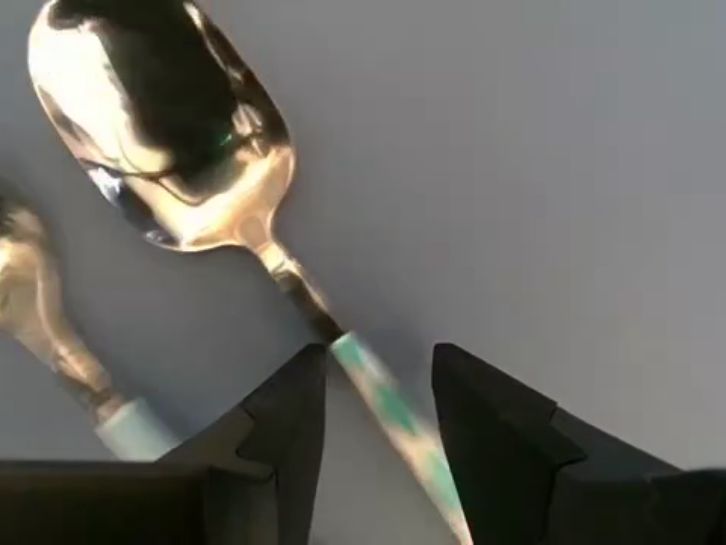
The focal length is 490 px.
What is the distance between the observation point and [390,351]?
0.112m

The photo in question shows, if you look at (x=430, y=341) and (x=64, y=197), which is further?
(x=430, y=341)

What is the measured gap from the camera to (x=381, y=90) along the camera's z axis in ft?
0.332

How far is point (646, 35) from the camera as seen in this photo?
0.111m

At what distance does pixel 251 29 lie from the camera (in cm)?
9.4

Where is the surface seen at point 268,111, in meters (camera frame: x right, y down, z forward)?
(-0.018, -0.031, 0.092)

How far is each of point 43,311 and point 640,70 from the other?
5.37 inches

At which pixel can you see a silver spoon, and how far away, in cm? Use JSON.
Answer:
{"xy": [161, 123], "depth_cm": 8.7}

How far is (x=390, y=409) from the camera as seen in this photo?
0.351ft

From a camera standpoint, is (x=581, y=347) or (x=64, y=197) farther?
(x=581, y=347)

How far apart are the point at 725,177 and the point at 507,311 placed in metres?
0.062

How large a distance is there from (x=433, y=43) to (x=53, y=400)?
0.355 ft

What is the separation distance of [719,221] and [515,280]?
0.178 feet

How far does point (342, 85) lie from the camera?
9.9 cm

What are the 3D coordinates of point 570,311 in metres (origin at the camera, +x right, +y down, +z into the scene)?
(0.049, 0.009, 0.120)

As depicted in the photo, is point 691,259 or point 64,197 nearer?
point 64,197

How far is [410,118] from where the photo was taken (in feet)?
0.339

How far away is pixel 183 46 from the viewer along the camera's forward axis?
8.6cm
